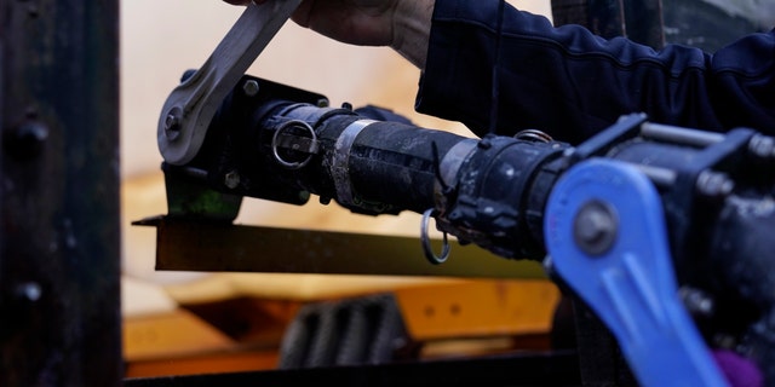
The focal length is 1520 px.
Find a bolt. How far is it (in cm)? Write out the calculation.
Position in the image: (595, 227)
Opposite edges: (593, 254), (596, 201)
Apparent span = √((596 - 593)² + (254 - 201)²) = 53 px
Actual span ≈ 2.8 cm
Distance = focal length · actual span / apparent span = 1520 · 2.8 / 53 = 80.3 cm
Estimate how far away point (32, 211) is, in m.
0.819
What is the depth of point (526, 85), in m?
1.102
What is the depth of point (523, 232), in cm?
89.6
